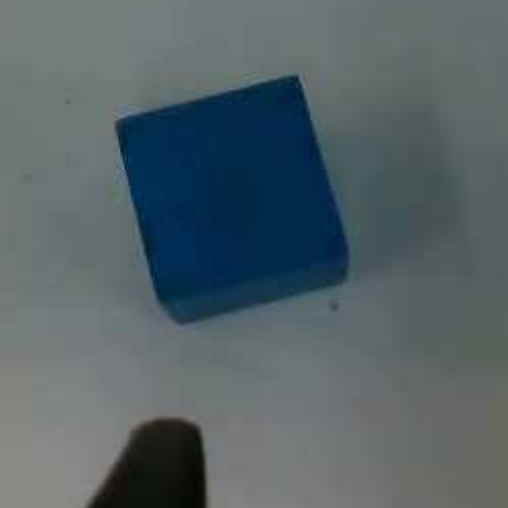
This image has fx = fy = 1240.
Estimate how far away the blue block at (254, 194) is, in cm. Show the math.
Actual span: about 4.9 cm
Edges: (137, 224), (329, 176)
Apparent span = sqrt((329 - 137)^2 + (224 - 176)^2) = 198 px
Distance from the camera = focal length * actual span / apparent span = 1240 * 4.9 / 198 = 30.7 cm
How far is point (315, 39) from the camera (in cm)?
36.8
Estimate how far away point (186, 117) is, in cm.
31.3
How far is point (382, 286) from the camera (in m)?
0.348
